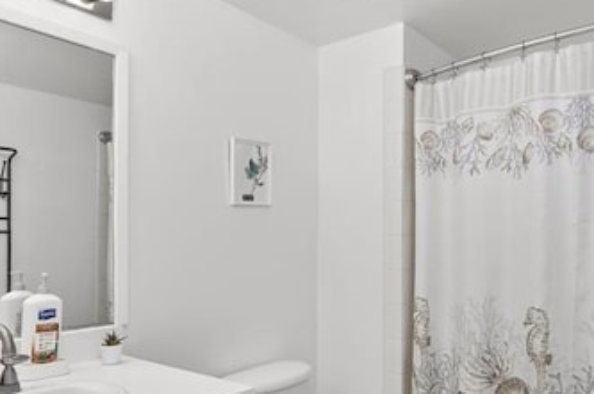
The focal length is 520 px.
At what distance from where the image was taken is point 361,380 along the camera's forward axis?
234cm

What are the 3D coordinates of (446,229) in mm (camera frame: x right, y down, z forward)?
(624, 138, 2098)

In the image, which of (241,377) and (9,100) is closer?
(9,100)

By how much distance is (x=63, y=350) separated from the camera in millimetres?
1610

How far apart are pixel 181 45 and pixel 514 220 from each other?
1.43 meters

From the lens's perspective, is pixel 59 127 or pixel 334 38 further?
pixel 334 38

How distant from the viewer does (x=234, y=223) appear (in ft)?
7.17

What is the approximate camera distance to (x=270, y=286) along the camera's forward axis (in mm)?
2313

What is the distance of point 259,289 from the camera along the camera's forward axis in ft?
7.43

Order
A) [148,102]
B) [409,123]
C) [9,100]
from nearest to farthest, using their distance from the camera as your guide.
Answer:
1. [9,100]
2. [148,102]
3. [409,123]

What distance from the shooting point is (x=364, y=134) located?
7.97 feet

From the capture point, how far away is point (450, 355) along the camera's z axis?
6.64 feet

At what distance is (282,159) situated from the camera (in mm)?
2410

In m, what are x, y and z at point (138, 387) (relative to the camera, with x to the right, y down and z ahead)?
(-0.43, 0.52, 1.39)

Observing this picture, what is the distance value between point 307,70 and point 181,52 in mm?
732

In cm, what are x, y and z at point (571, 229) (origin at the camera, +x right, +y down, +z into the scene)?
(97, 12, 175)

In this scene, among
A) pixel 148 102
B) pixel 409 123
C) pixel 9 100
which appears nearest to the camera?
pixel 9 100

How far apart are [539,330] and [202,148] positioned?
1.45 meters

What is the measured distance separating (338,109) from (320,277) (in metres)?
0.83

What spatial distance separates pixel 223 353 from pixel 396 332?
75cm

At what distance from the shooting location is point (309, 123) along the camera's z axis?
2.57 meters

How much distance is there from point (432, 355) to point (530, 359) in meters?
0.41
